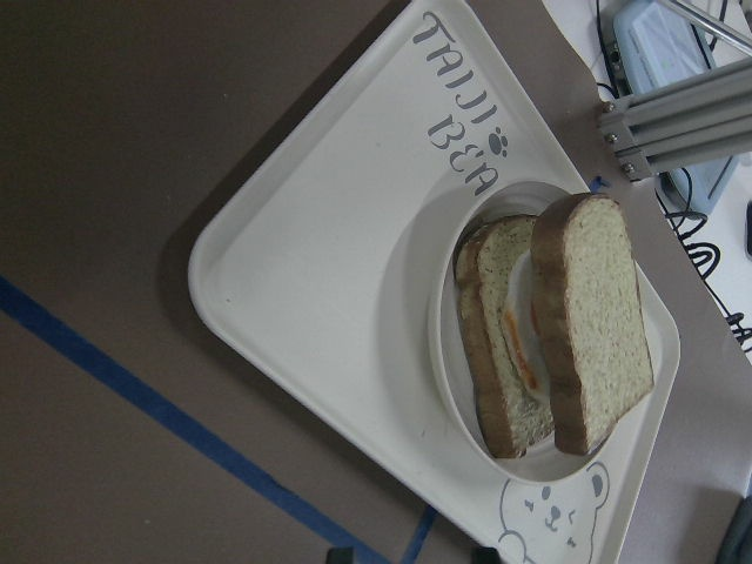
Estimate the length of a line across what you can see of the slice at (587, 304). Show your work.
Real size ≈ 14.4 cm
Edges: (570, 196), (608, 433)
Size in the image = sqrt((608 - 570)^2 + (433 - 196)^2) = 240 px
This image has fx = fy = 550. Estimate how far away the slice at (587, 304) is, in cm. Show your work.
Distance = focal length * real size / size in the image = 550 * 14.4 / 240 = 33.0 cm
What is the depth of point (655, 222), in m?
0.495
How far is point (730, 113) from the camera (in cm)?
38.6
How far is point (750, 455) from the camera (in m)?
0.581
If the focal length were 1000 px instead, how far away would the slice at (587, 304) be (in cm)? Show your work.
Distance = focal length * real size / size in the image = 1000 * 14.4 / 240 = 60.0 cm
